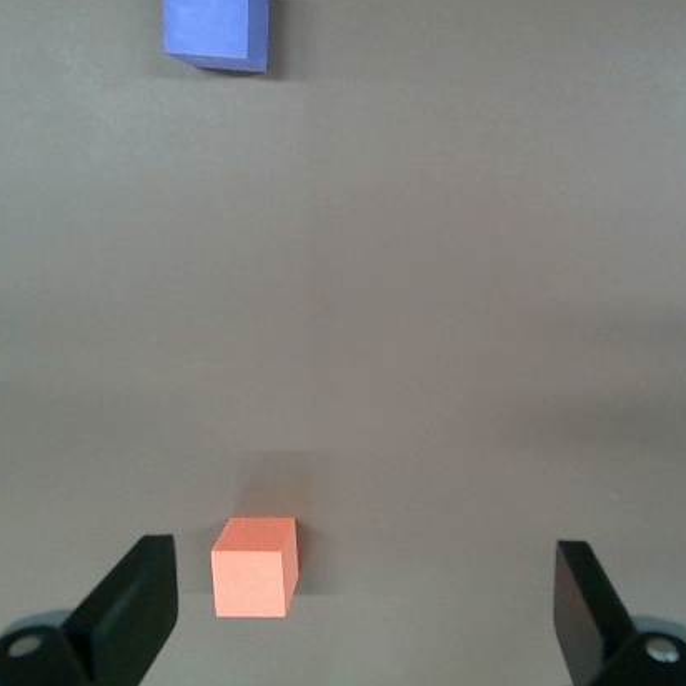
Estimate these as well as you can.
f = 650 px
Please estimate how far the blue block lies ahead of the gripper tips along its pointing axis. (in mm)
315 mm
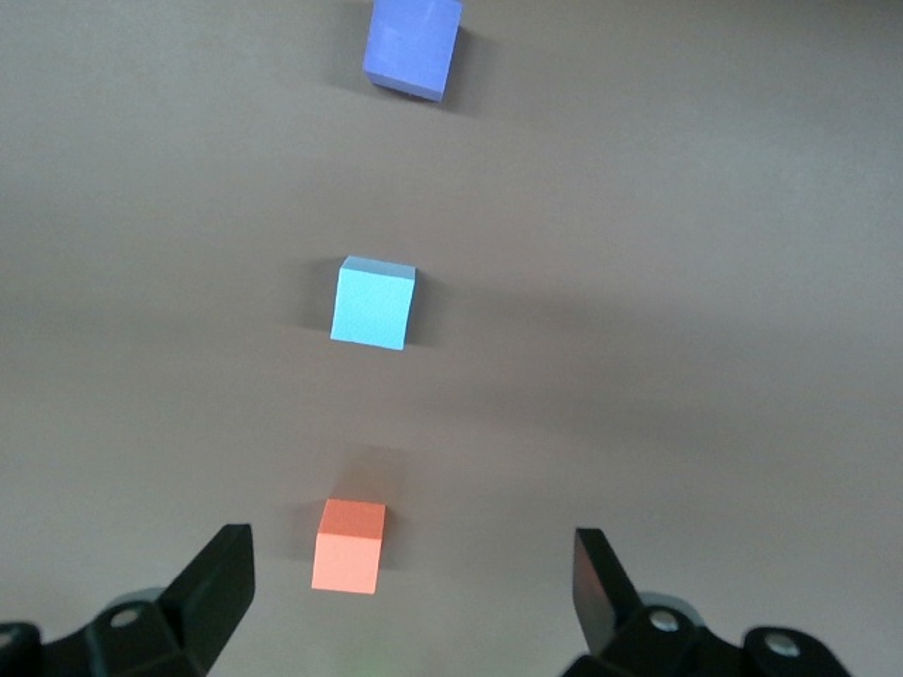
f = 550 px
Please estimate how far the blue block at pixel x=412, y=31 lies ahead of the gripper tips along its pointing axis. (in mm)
250 mm
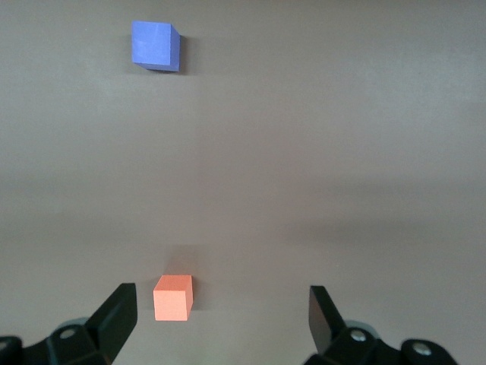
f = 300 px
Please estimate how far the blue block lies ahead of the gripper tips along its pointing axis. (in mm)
314 mm
